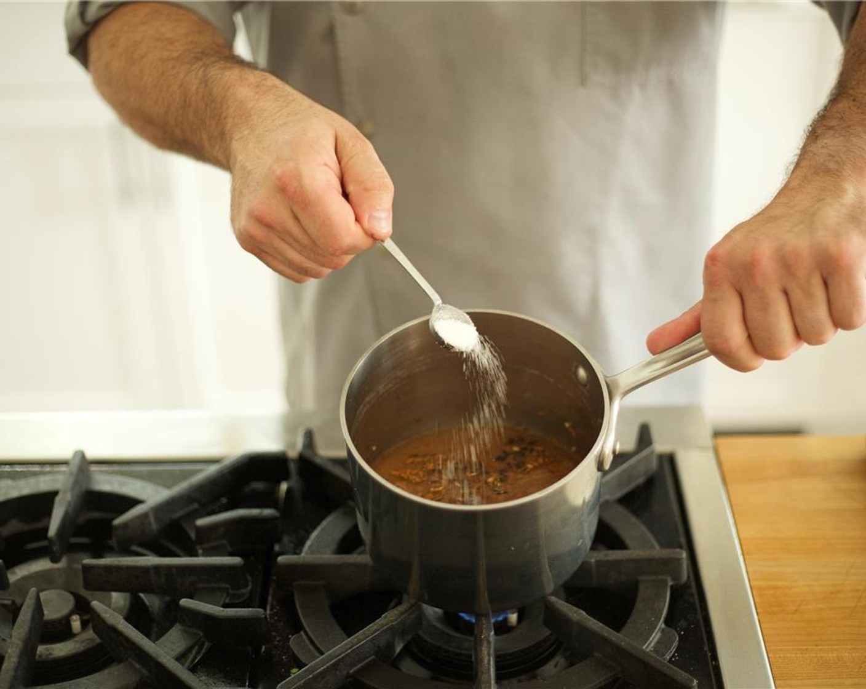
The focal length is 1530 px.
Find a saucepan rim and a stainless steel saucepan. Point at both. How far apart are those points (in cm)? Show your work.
Saucepan rim: pixel (492, 506), depth ≈ 88.9 cm
Stainless steel saucepan: pixel (501, 529), depth ≈ 90.0 cm
Offset across the image ≈ 1.6 cm
Depth offset = 90.0 − 88.9 = 1.1 cm
Straight-line distance = √(offset across the image² + depth offset²) = √(1.6² + 1.1²) = 1.9 cm
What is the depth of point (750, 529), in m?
1.069
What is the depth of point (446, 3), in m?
1.331
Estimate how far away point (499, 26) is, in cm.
133.4
